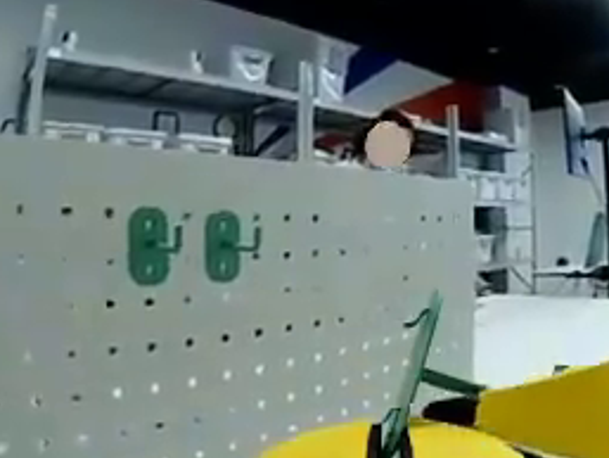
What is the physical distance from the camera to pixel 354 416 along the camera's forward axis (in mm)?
392

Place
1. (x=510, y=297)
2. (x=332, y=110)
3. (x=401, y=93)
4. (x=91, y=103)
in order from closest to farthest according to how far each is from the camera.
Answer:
(x=510, y=297) < (x=91, y=103) < (x=332, y=110) < (x=401, y=93)

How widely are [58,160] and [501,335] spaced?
4.347ft

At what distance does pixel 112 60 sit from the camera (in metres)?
2.15

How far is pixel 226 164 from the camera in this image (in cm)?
31.9

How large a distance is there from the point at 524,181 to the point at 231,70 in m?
3.23

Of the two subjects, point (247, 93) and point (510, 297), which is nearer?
point (510, 297)

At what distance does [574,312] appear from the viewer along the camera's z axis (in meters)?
1.54

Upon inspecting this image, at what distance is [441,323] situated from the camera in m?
0.47

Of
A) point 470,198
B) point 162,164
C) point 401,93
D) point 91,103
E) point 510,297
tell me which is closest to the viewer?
point 162,164

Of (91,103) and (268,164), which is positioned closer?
(268,164)

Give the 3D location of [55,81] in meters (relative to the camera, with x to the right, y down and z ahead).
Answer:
(-1.307, -0.713, 2.283)

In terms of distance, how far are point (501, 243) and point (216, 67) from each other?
8.514ft

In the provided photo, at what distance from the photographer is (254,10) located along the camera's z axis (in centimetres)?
338.9

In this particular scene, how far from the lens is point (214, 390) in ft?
1.02

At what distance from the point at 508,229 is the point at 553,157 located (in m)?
1.50

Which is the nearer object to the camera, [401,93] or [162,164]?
[162,164]

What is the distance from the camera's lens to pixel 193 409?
301 millimetres

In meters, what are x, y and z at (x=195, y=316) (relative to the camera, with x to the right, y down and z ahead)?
(-0.068, 0.055, 0.305)

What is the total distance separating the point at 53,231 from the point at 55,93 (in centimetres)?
262.4

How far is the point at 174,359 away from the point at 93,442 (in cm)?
7.4

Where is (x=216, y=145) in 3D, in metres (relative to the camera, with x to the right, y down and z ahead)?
(-0.451, -0.413, 2.503)

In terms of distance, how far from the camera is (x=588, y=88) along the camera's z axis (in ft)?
16.20
